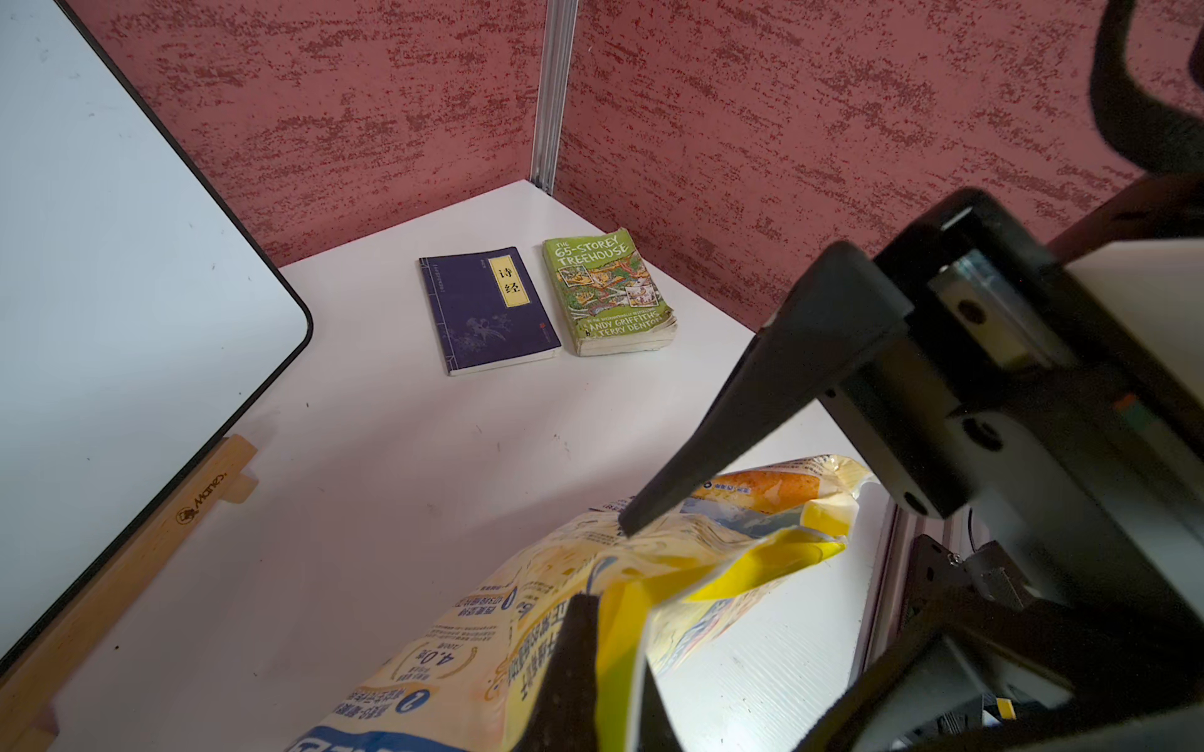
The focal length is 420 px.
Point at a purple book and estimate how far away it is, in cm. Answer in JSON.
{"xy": [495, 330], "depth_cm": 50.2}
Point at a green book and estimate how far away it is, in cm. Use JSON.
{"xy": [621, 317], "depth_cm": 53.5}
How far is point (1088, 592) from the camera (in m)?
0.088
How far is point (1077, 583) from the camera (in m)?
0.091
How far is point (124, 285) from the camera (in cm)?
26.8
